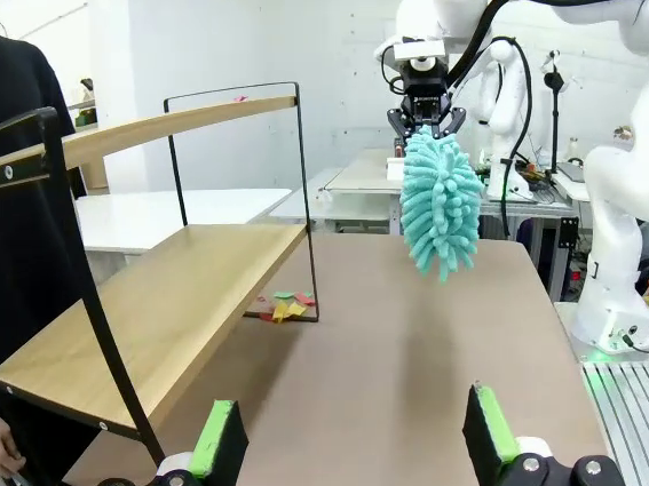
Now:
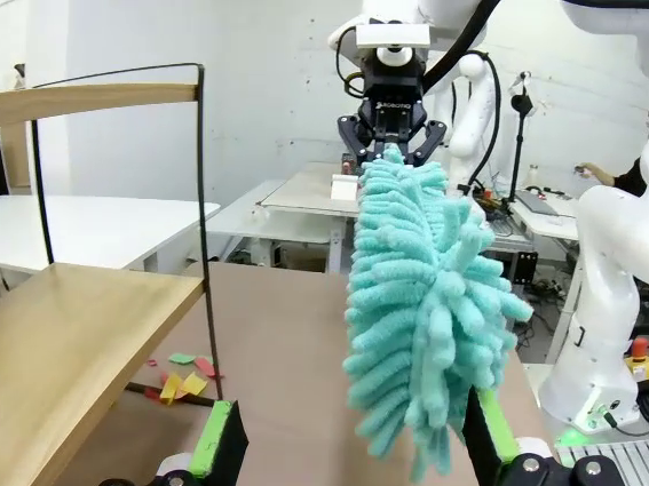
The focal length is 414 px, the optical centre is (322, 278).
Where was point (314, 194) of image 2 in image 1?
[372, 177]
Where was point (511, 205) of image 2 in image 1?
[553, 176]
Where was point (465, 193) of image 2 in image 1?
[508, 166]
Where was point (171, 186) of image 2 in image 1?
[240, 178]
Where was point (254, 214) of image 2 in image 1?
[318, 199]
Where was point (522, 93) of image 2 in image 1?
[553, 70]
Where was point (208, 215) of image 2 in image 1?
[283, 197]
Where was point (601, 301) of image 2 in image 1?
[609, 239]
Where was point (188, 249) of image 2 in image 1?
hidden
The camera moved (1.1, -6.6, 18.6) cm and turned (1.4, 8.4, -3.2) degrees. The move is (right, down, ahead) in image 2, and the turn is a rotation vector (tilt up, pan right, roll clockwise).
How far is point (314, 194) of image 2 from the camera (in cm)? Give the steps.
Match in image 1: (372, 177)
Lens distortion: small
With the camera's turn undone = (372, 177) rotated by (-1.4, -8.4, 3.2) degrees = (316, 190)
Disparity in y = 190 - 194 = -4 px, too small to triangulate
Depth by eye ≈ 175.0 cm
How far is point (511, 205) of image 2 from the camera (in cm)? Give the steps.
Match in image 1: (553, 176)
Lens distortion: too large to triangulate
Depth by eye ≈ 187.1 cm
